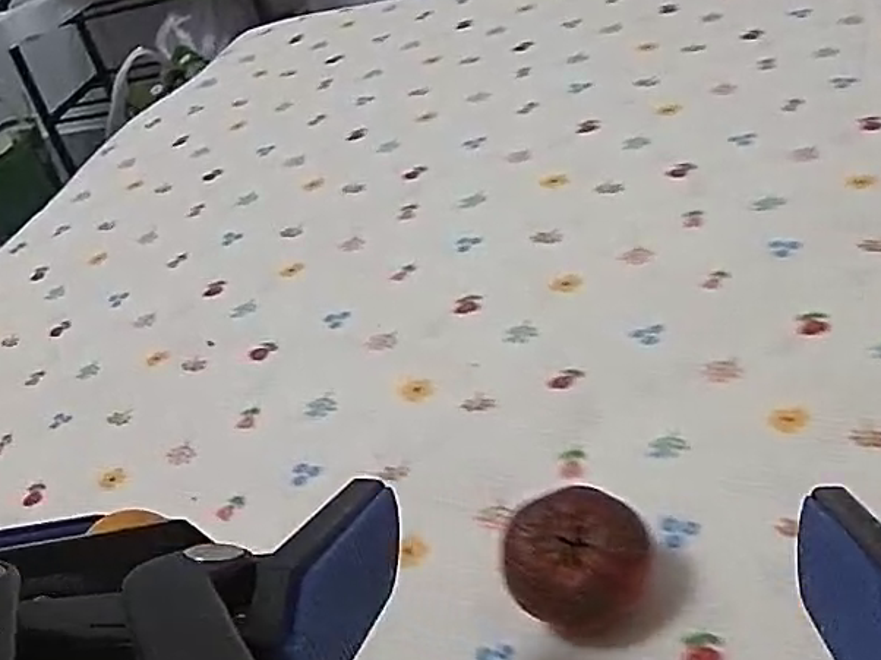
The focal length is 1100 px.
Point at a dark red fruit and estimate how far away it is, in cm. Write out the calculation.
Pixel: (575, 559)
Edge pixels: (506, 525), (647, 596)
Apparent size = √((647 − 506)² + (596 − 525)²) = 158 px
True size ≈ 2.7 cm
Distance from the camera = focal length × true size / apparent size = 1100 × 2.7 / 158 = 18.8 cm
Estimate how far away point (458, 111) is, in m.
0.372
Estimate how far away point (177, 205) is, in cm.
36.6
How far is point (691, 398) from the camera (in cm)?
22.9
